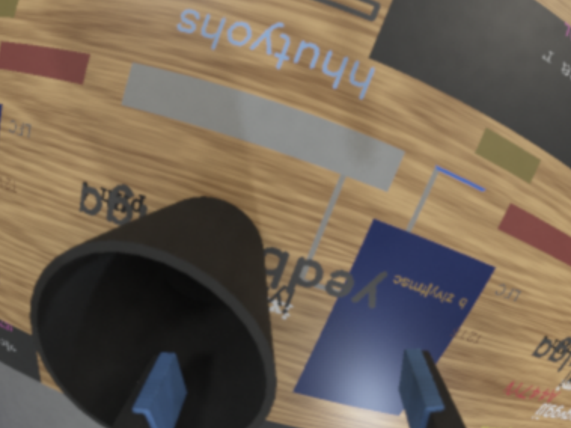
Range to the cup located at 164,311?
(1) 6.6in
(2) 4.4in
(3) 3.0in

1

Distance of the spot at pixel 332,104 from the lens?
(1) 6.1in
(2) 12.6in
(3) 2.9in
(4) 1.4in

1

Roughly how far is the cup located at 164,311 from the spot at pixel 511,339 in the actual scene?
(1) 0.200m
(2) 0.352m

1

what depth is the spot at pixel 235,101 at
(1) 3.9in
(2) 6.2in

2

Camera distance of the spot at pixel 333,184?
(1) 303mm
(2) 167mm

2

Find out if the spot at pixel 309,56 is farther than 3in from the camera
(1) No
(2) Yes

2

